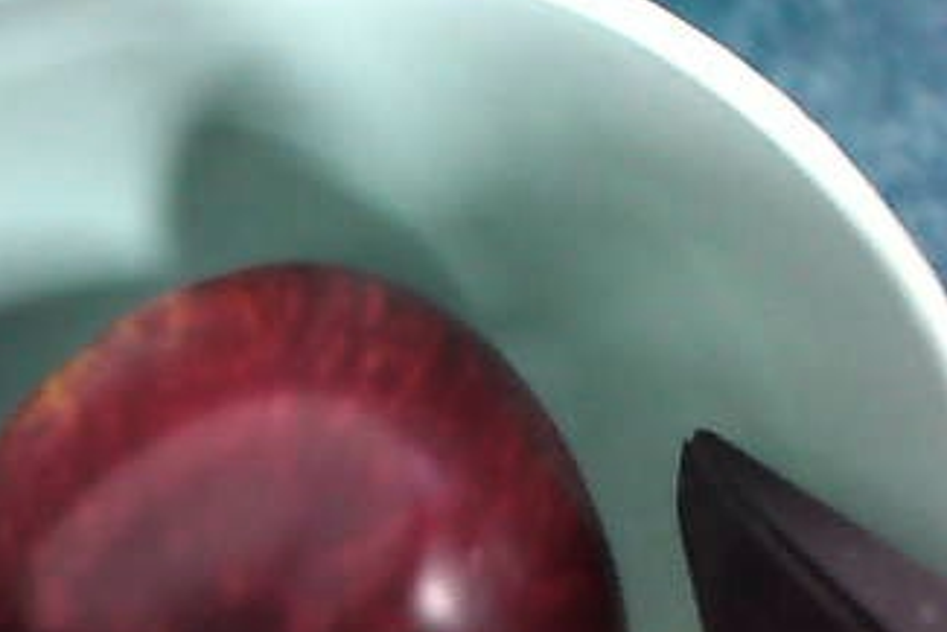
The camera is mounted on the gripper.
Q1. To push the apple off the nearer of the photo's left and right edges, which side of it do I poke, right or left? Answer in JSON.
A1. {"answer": "right"}

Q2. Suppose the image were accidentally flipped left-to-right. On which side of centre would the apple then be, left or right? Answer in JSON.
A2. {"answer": "right"}

